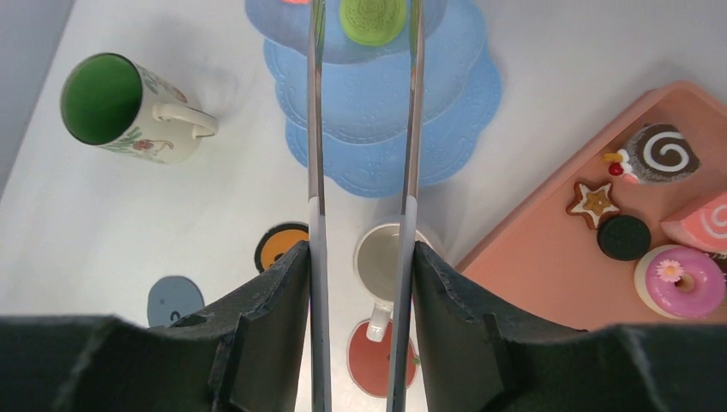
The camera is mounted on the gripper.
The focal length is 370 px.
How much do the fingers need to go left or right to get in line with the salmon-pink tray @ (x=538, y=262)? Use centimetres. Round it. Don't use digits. right by nineteen centimetres
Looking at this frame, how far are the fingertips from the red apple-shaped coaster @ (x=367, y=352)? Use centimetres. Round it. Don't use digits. thirty-two centimetres
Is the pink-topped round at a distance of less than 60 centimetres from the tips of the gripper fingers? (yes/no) yes
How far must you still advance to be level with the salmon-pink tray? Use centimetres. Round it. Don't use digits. twelve centimetres
